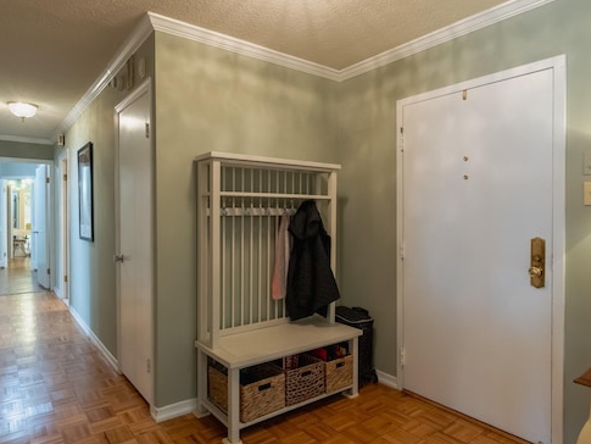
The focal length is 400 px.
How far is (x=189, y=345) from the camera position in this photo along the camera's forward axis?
2.47 metres

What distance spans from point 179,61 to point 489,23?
5.88ft

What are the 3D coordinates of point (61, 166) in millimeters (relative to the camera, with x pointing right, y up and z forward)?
(-3117, 739, 5177)

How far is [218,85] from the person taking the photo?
2.55 metres

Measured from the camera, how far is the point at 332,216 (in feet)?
9.03

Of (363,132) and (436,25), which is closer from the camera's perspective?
(436,25)

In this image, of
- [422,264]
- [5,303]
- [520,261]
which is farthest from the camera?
[5,303]

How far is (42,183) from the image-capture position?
20.4 feet

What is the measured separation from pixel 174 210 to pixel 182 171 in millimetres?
243

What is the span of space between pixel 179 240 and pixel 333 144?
4.85 feet

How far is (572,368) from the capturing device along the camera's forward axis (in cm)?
200

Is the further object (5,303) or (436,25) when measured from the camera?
(5,303)

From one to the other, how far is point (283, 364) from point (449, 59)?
2101mm

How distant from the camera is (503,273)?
2239 millimetres

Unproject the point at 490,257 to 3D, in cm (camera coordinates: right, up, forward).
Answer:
(109, -20, 229)

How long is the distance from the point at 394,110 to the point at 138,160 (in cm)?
177

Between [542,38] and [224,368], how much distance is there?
246 cm

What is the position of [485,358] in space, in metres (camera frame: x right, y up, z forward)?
(1.07, -0.77, 2.33)

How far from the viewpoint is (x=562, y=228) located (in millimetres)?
2002

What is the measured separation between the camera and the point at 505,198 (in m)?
2.22

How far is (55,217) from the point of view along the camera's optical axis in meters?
5.61

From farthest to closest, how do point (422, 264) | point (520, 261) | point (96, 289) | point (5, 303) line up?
1. point (5, 303)
2. point (96, 289)
3. point (422, 264)
4. point (520, 261)

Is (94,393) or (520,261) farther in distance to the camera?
(94,393)
